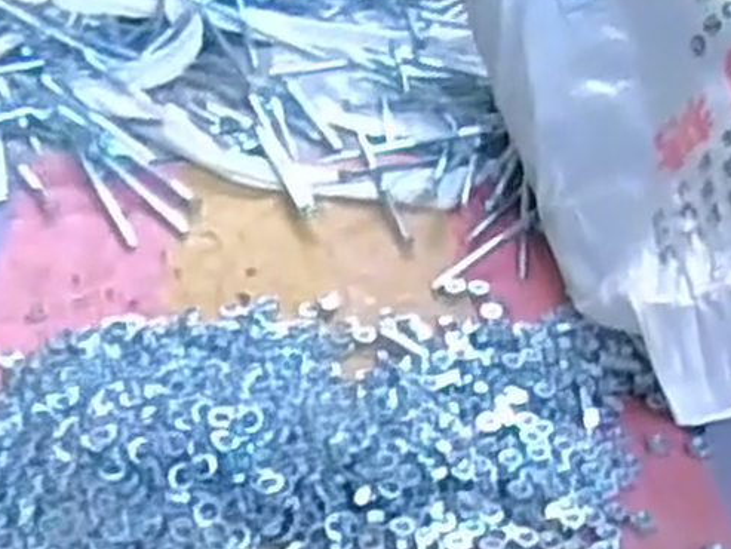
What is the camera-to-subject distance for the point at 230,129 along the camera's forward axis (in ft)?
3.236

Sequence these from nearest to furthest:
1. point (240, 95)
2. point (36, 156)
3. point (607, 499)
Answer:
point (607, 499)
point (36, 156)
point (240, 95)

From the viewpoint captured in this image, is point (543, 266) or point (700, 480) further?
point (543, 266)

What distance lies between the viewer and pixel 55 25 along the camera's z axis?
1.102 meters

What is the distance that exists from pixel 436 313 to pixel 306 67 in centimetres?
39.7

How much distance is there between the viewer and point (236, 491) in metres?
0.606

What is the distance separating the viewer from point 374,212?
2.915 feet

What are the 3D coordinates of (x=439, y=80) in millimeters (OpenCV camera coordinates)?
(70, -177, 1085)

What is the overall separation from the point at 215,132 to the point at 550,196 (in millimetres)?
301

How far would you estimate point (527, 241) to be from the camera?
0.851m

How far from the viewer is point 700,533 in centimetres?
60.6

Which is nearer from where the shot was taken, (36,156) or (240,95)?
(36,156)

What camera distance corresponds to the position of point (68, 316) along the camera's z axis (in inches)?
30.52

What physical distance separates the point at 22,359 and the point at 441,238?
11.76 inches

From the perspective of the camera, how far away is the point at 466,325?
0.759 m

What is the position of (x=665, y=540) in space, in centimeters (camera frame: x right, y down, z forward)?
(15.8, 14.1, 60.2)

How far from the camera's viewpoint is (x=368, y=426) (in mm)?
642

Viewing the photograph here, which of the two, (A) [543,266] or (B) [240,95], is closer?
(A) [543,266]

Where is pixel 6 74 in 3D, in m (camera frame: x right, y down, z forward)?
(-0.290, -0.164, 1.040)

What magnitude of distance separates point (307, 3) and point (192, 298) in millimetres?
490

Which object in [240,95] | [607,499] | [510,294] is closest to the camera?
[607,499]

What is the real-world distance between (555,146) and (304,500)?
34.4 centimetres

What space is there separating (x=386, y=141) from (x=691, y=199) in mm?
337
